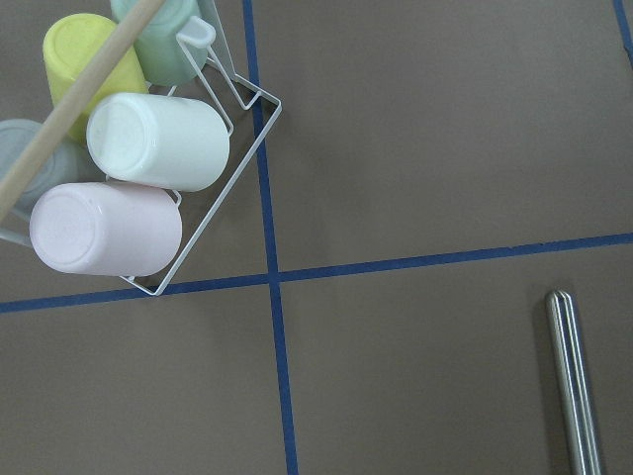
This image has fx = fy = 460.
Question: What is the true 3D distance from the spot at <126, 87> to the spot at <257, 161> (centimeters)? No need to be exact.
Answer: 16 centimeters

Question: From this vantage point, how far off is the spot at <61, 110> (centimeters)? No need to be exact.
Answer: 29 centimeters

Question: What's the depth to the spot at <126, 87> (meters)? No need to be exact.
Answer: 0.33 meters

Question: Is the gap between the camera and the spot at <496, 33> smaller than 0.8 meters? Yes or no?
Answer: Yes

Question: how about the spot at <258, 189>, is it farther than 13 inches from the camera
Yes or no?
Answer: Yes

